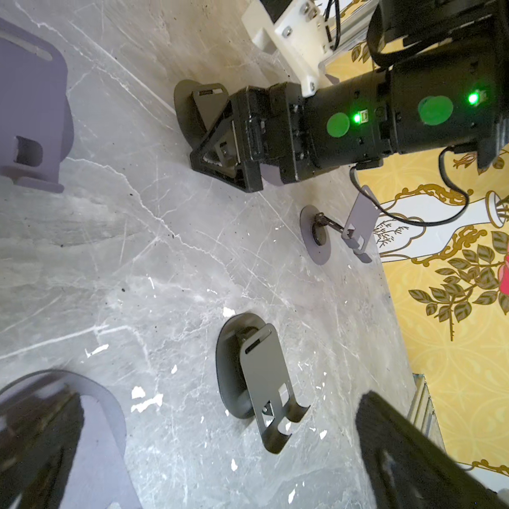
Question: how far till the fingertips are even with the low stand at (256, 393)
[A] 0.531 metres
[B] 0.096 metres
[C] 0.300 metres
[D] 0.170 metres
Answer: [B] 0.096 metres

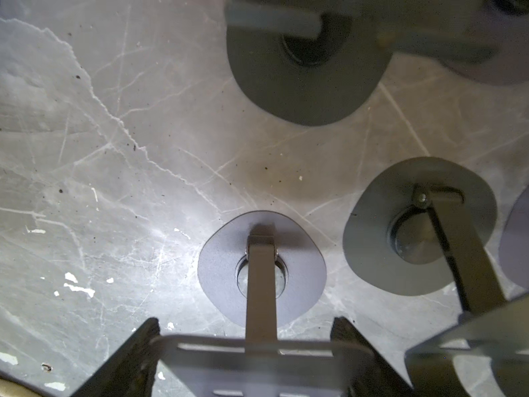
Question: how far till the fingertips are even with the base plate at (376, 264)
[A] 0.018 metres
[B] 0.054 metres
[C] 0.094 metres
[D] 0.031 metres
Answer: [B] 0.054 metres

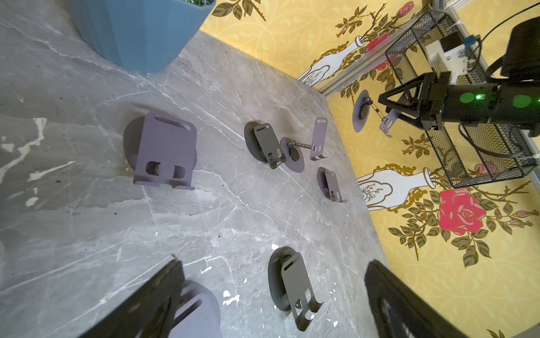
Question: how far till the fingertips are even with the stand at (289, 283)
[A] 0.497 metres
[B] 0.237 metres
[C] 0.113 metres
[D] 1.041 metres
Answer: [C] 0.113 metres

